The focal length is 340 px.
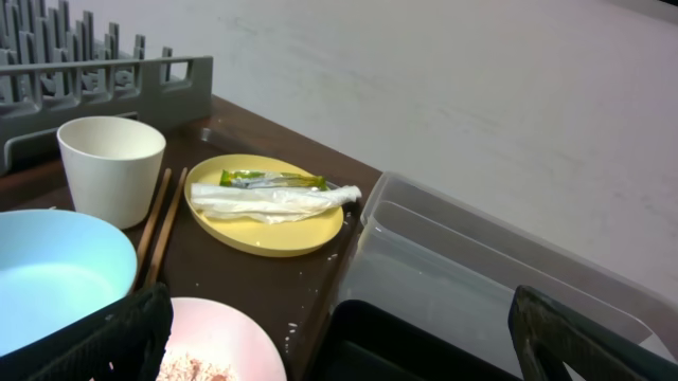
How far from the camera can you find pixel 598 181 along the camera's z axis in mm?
524

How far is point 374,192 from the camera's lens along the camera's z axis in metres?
0.328

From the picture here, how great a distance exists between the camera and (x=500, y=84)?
51.7cm

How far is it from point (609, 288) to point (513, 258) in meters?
0.095

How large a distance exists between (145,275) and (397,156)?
44.3 centimetres

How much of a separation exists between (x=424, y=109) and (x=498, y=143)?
0.426ft

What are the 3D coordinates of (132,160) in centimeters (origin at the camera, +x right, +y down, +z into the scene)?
(-16.2, -2.3, 27.3)

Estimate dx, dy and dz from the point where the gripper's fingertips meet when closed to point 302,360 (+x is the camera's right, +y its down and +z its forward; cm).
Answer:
(-2.6, 9.7, 16.9)

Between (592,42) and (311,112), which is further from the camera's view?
(311,112)

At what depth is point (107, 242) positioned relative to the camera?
259 mm

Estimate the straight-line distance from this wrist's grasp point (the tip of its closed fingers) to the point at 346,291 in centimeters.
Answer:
22.8

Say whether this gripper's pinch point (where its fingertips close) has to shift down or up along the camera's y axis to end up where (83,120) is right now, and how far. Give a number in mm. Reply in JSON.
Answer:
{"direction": "up", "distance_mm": 95}

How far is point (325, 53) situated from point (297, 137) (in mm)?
154

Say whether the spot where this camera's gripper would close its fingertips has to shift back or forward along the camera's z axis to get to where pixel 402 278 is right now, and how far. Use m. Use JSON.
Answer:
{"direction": "forward", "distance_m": 0.181}

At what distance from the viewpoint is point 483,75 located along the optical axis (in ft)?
1.706

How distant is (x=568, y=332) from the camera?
0.237 ft

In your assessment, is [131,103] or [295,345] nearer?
[295,345]

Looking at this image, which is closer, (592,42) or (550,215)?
(592,42)

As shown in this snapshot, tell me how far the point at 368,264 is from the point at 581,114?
0.432m

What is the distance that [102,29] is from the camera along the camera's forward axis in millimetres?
703

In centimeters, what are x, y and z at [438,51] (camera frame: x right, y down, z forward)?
(15.7, -21.2, 52.7)

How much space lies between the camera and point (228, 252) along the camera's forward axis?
1.099 ft

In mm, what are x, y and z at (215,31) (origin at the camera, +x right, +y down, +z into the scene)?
(-221, -290, 628)

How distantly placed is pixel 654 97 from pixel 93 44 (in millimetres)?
869

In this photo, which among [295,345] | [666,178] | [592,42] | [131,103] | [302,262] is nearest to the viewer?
[295,345]

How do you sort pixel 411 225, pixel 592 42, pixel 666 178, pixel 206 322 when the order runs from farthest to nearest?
pixel 666 178 > pixel 592 42 > pixel 411 225 > pixel 206 322

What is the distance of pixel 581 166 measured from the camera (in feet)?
1.720
